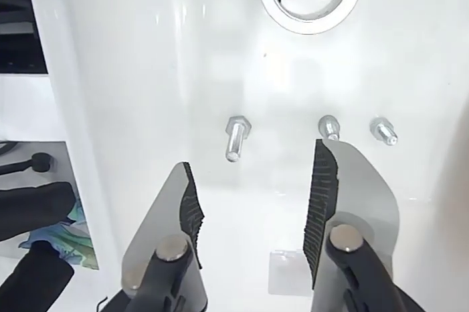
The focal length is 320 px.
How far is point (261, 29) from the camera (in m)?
0.17
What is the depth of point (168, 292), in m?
0.07
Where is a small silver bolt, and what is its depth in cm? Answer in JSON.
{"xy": [238, 128], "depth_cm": 19.7}
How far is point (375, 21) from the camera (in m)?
0.17
